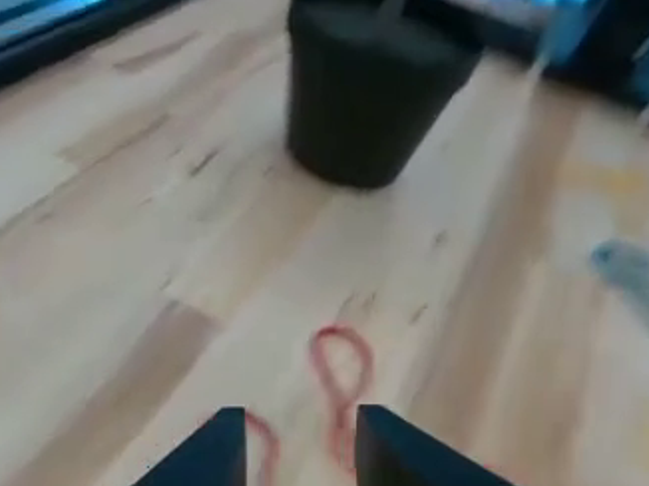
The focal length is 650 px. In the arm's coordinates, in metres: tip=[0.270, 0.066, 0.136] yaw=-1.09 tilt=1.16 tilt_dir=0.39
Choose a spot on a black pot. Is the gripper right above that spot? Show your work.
Black pot: pixel (375, 78)
Where the gripper would land: below the image
Gap right in the image ≈ 0.070 m
Gap up in the image ≈ 0.281 m
Image right, in the arm's axes = (cos(yaw), sin(yaw)) = (cos(-1.09), sin(-1.09)) = (0.462, -0.887)
Image up, in the arm's axes = (-sin(yaw), cos(yaw)) = (0.887, 0.462)
Move = gap right * image right + gap up * image up = 0.070 * (0.462, -0.887) + 0.281 * (0.887, 0.462) = (0.282, 0.068) m
Target = tip + move = (0.270, 0.066) + (0.282, 0.068) = (0.552, 0.134) m
Distance to move = sqrt(0.282^2 + 0.068^2) = 0.290 m
Lined up (within 0.02 m)? 0.290 >= 0.02, so no
